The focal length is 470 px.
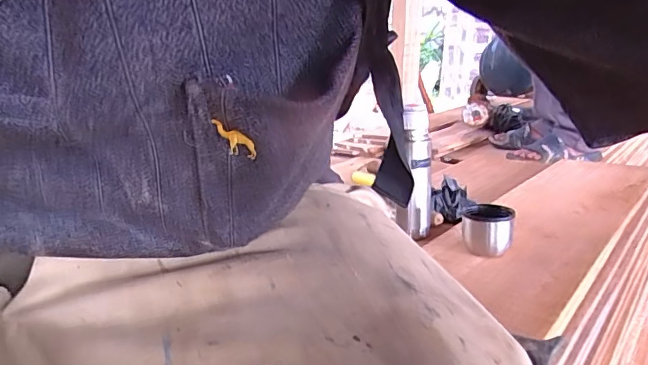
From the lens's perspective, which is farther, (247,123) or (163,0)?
(247,123)

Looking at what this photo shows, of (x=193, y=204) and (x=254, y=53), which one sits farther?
(x=193, y=204)

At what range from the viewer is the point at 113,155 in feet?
0.714

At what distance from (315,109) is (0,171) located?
0.162 meters

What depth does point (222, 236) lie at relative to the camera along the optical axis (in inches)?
9.72

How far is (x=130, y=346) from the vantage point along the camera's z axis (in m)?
0.263

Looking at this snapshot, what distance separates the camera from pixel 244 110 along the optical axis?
18.6cm

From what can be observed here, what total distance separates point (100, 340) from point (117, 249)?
54 millimetres

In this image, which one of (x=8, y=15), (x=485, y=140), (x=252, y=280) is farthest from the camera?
(x=485, y=140)

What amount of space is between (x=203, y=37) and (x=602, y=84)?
159 mm

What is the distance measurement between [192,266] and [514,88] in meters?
2.345

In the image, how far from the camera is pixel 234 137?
0.202 metres

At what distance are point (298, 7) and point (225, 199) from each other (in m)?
0.097

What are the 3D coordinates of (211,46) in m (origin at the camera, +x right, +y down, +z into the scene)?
(-0.042, -0.051, 0.176)

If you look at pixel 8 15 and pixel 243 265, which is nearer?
pixel 8 15

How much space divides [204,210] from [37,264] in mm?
121

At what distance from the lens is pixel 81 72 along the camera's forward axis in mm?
169

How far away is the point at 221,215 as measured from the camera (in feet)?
0.774

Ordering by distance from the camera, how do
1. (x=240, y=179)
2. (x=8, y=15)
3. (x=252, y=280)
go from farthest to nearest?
(x=252, y=280) > (x=240, y=179) > (x=8, y=15)

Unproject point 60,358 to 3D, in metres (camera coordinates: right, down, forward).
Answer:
(-0.155, 0.103, 0.277)

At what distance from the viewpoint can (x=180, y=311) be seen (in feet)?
0.870

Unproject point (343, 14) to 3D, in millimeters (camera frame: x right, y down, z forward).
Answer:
(8, -72, 201)

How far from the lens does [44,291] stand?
0.908 ft
